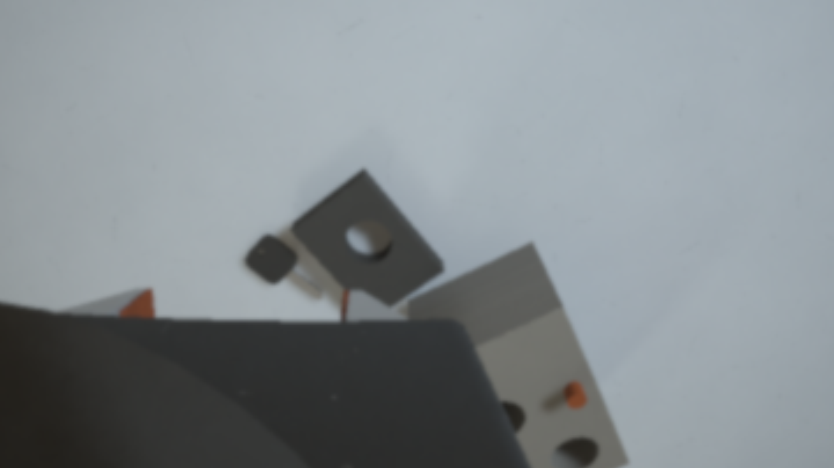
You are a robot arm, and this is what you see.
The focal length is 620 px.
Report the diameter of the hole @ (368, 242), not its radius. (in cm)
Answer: around 2.6 centimeters
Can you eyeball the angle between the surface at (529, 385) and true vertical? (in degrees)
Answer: around 90 degrees
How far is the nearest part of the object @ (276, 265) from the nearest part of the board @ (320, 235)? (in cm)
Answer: around 1.2 centimeters
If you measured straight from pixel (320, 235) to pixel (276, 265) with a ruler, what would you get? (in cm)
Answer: around 3.8 centimeters
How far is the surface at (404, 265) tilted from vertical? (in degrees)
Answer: around 90 degrees
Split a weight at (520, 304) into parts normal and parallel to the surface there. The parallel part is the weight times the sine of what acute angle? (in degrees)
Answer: around 90 degrees
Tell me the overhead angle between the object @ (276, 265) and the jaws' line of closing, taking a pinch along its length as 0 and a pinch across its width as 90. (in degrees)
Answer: around 42 degrees
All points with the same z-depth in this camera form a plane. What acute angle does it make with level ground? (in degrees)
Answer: around 24 degrees
